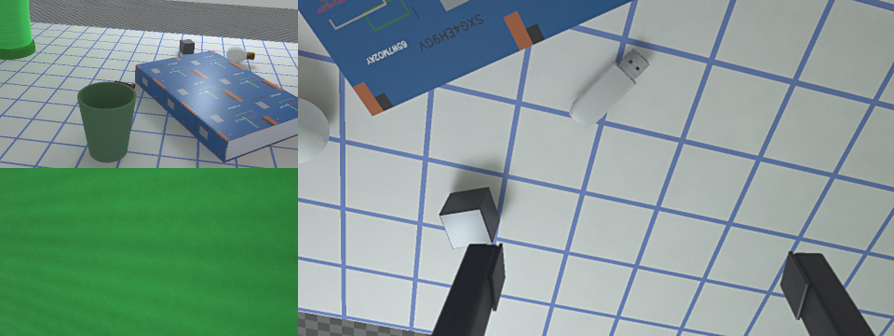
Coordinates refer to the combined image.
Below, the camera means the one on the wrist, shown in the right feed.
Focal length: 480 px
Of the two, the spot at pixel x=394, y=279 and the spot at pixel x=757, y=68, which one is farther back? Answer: the spot at pixel x=394, y=279
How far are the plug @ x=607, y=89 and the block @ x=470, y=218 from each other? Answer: 0.108 m
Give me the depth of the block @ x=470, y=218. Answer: 0.276 m
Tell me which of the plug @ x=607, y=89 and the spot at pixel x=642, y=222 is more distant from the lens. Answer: the spot at pixel x=642, y=222
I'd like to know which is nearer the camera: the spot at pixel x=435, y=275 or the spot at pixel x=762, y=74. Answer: the spot at pixel x=762, y=74
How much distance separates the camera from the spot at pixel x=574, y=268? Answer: 0.326 m
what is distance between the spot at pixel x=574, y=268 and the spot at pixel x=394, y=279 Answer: 0.126 m
